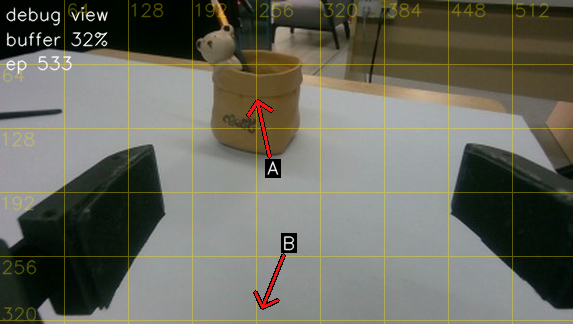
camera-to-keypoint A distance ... 0.241 metres.
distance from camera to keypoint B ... 0.155 metres.
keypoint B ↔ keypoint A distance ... 0.153 metres.
